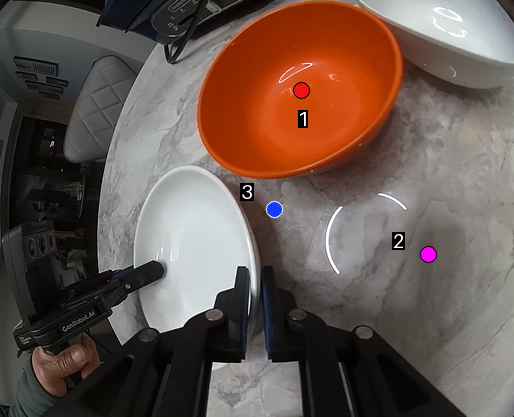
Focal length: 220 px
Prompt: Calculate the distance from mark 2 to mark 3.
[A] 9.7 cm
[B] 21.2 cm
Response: [A] 9.7 cm

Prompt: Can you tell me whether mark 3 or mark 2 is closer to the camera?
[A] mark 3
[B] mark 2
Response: [B] mark 2

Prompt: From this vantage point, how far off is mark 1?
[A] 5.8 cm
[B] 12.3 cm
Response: [B] 12.3 cm

